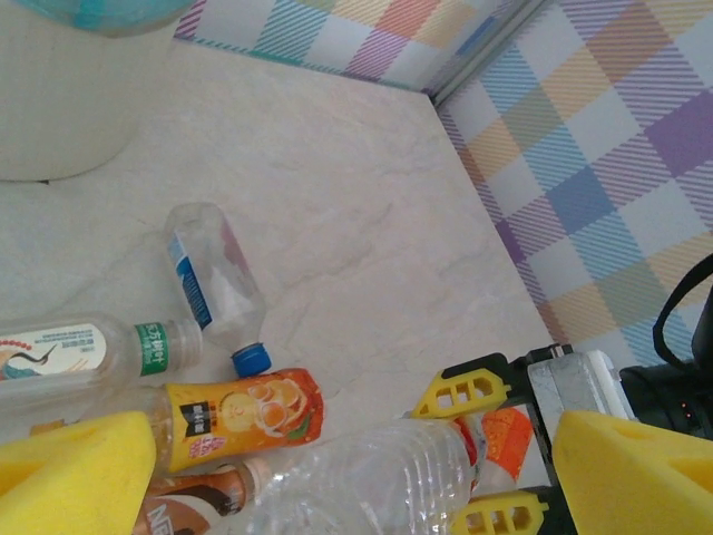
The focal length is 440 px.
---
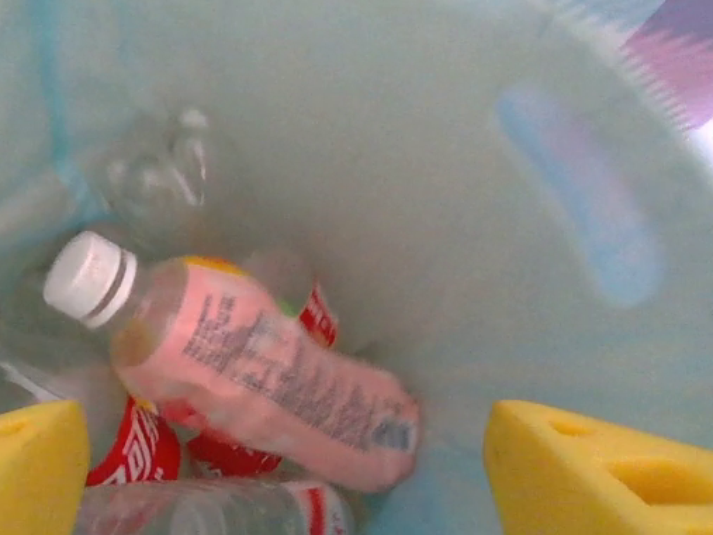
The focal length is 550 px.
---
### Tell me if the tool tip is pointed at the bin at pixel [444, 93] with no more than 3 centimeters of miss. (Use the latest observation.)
no

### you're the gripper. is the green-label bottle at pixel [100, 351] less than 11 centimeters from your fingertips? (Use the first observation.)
no

